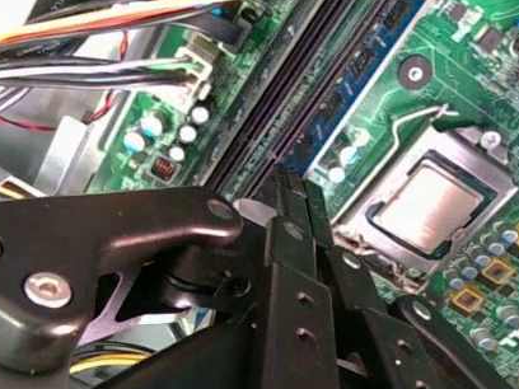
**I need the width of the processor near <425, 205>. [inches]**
1.3 in

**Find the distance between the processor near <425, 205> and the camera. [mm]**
197 mm

